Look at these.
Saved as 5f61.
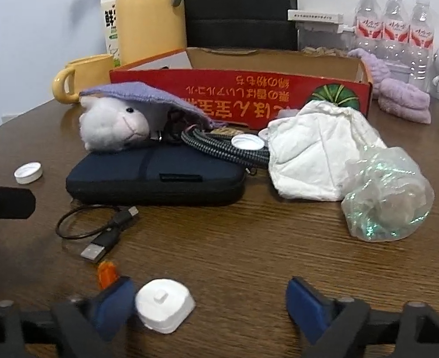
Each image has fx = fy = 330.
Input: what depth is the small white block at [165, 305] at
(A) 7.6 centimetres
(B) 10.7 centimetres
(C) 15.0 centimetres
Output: (C)
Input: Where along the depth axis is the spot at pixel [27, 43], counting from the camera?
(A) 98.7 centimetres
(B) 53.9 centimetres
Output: (A)
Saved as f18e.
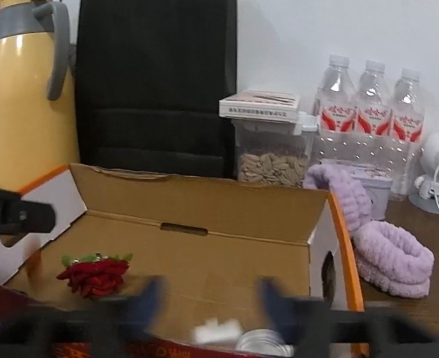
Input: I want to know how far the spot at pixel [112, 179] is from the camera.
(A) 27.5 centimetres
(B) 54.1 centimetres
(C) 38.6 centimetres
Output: (C)
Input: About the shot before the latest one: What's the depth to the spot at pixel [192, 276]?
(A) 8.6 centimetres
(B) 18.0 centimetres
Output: (B)
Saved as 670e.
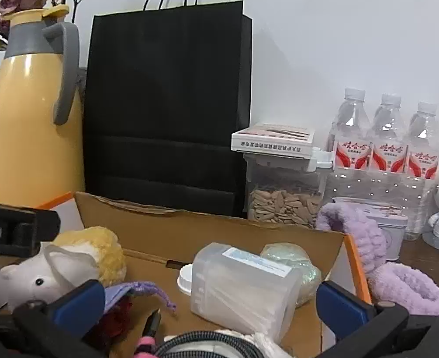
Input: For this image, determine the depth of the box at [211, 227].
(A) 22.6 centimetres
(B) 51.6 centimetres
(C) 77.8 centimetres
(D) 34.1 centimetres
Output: (D)
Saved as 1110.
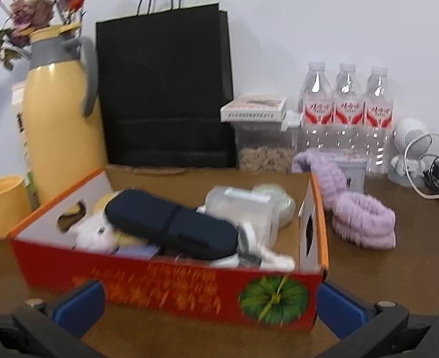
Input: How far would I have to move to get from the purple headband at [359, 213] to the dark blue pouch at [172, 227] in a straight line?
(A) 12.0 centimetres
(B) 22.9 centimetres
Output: (B)
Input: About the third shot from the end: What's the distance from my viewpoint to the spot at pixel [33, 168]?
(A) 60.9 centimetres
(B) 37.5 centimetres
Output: (B)
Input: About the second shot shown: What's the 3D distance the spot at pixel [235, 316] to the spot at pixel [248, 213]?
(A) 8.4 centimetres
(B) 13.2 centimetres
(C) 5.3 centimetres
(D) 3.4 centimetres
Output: (B)
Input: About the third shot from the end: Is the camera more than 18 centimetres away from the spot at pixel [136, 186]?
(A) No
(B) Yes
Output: (B)
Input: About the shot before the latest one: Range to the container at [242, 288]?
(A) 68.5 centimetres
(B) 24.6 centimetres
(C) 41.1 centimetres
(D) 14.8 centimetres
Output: (B)
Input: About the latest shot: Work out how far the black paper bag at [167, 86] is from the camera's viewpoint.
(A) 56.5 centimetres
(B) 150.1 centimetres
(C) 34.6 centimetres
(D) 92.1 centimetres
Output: (A)
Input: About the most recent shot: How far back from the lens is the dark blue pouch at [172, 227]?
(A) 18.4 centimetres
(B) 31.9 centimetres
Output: (B)
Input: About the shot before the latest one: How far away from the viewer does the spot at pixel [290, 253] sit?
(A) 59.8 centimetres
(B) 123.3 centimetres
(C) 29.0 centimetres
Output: (C)
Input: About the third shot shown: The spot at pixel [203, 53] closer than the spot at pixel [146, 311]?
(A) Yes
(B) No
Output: (B)
